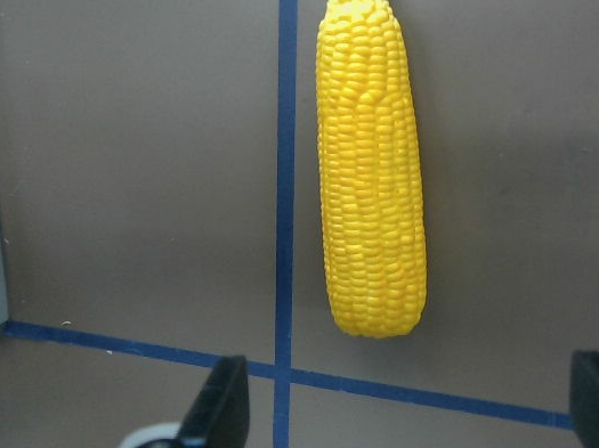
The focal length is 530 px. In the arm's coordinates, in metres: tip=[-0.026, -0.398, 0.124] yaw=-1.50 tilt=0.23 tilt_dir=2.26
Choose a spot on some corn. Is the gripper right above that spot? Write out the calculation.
Corn: at (374, 249)
Where the gripper would land: (426, 252)
Gap right in the picture: about -0.022 m
Gap up in the picture: about 0.007 m
Picture right, in the arm's axes = (cos(yaw), sin(yaw)) = (cos(-1.50), sin(-1.50)) = (0.071, -0.997)
Picture up, in the arm's axes = (-sin(yaw), cos(yaw)) = (0.997, 0.071)
Move = gap right * picture right + gap up * picture up = -0.022 * (0.071, -0.997) + 0.007 * (0.997, 0.071) = (0.005, 0.022) m
Goal = tip + move = (-0.026, -0.398) + (0.005, 0.022) = (-0.021, -0.376) m
Length of the move = sqrt(0.005^2 + 0.022^2) = 0.023 m
Lined up (within 0.02 m)? 0.023 >= 0.02, so no
